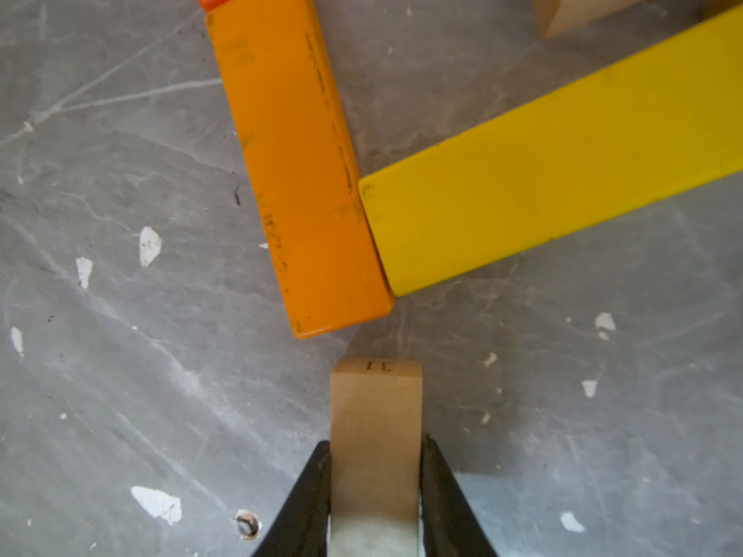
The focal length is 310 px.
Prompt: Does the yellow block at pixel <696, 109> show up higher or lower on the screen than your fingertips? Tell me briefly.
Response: In the image, the yellow block at pixel <696, 109> appears higher than the fingertips.

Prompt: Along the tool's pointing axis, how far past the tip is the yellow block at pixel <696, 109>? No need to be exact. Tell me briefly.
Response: 13 mm from the fingertips.

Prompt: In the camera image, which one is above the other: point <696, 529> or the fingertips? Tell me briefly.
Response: The fingertips appear above point <696, 529> in the camera image.

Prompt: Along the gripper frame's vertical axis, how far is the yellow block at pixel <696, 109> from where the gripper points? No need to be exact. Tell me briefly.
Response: You'd move 89 mm up.

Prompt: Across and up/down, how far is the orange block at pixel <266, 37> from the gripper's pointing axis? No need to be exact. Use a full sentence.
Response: The gripper should go 28 mm to the left and 104 mm up.

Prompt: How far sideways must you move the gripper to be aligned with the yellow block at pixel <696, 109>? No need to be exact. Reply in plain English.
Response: Roughly 69 mm to the right for the yellow block at pixel <696, 109>.

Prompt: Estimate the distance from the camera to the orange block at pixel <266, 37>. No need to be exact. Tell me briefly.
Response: 82 mm from the camera.

